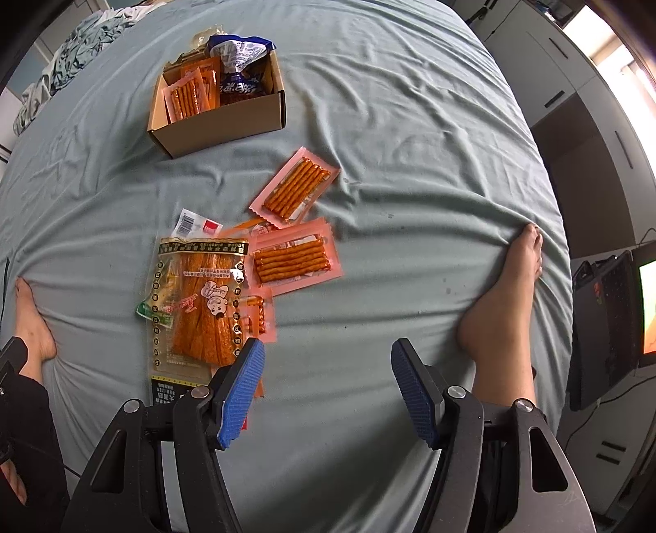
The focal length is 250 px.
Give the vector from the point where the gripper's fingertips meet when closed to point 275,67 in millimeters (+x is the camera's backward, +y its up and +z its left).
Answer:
(-123, 324, 75)

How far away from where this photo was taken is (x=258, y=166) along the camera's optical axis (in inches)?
12.68

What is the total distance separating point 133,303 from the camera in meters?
0.267

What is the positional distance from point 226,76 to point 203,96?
4.8cm

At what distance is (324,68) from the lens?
34.7cm

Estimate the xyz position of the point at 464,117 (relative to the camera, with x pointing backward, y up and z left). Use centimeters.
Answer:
(-36.2, 30.7, -25.7)

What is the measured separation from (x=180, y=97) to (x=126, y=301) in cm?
30.8

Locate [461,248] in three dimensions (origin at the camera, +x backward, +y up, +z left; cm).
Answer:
(-33.2, 4.3, -19.1)

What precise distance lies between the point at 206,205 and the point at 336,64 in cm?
35.0

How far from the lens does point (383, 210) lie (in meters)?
0.332

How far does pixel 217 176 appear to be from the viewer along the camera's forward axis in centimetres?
31.3

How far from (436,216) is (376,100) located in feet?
0.762

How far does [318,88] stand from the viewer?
1.132ft

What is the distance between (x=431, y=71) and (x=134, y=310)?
69.0 cm

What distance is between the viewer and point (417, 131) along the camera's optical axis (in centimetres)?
35.9

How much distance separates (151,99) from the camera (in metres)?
0.298

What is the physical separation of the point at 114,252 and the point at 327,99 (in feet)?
1.340

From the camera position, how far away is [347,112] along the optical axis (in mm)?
348

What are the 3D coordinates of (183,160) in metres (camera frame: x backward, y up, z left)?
(-0.299, 0.172, 0.213)
